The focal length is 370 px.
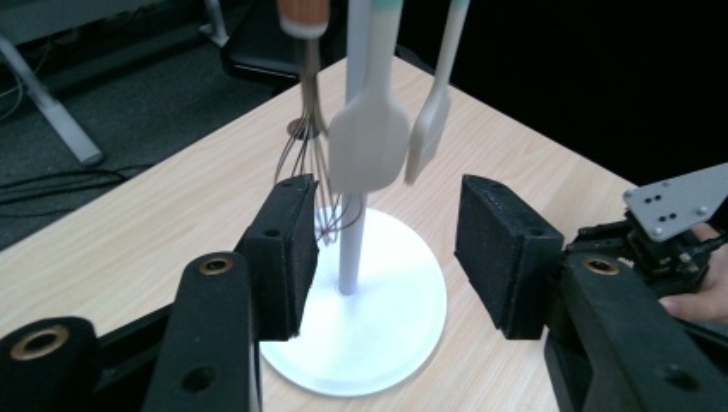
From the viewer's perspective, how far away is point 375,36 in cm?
14.1

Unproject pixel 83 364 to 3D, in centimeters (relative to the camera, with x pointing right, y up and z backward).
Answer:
(-4.2, -2.4, -5.6)

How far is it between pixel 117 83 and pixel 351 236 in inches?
64.69

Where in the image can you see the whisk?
[309,136]

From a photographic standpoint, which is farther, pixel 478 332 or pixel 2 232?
pixel 2 232

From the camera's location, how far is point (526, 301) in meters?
0.08

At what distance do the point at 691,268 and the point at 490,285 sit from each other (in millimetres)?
323

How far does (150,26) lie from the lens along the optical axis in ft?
5.78

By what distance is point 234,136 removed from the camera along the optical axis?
524 millimetres

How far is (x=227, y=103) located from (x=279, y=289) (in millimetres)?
1552

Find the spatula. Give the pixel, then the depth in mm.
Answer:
[370, 143], 185 mm

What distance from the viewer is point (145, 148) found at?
4.295 ft

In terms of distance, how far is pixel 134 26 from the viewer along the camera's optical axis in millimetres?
1751

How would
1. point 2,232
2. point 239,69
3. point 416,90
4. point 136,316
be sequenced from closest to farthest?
point 136,316
point 416,90
point 239,69
point 2,232

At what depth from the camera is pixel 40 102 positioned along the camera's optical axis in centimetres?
131.5

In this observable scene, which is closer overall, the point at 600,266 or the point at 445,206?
the point at 600,266

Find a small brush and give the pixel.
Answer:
[426,143]

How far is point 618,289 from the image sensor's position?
0.07 m

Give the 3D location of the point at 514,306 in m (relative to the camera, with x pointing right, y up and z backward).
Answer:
(0.034, -0.023, -0.085)

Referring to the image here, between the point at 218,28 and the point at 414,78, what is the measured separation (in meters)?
1.37
